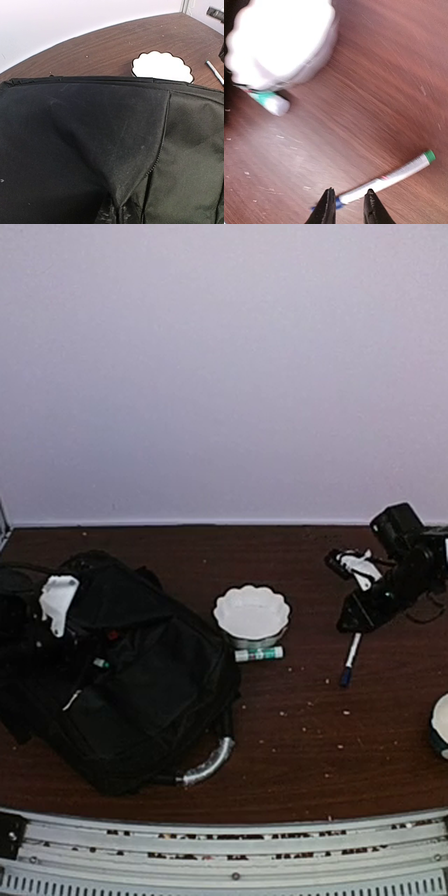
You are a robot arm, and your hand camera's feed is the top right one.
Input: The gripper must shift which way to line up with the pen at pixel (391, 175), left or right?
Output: Right.
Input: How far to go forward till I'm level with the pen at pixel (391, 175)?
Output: 38 mm.
